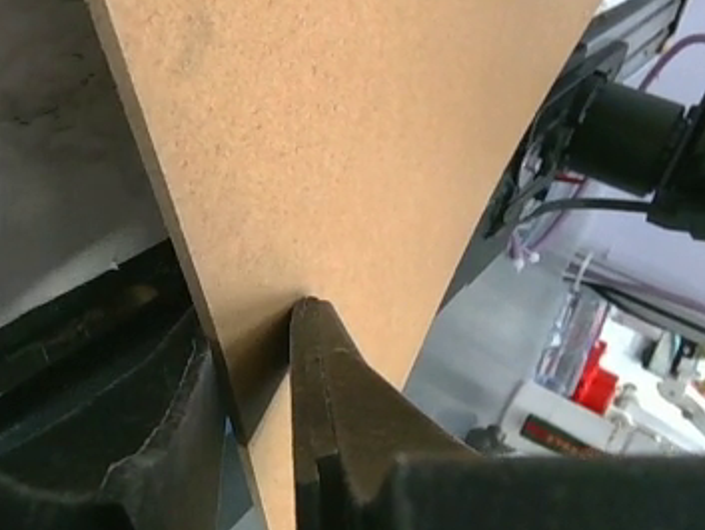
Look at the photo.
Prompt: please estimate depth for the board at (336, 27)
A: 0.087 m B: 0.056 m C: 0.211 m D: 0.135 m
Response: D

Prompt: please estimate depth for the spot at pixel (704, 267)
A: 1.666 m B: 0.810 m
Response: B

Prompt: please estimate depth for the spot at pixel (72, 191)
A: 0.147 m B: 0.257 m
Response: A

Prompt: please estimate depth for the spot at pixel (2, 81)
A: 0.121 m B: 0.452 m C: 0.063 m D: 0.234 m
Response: A

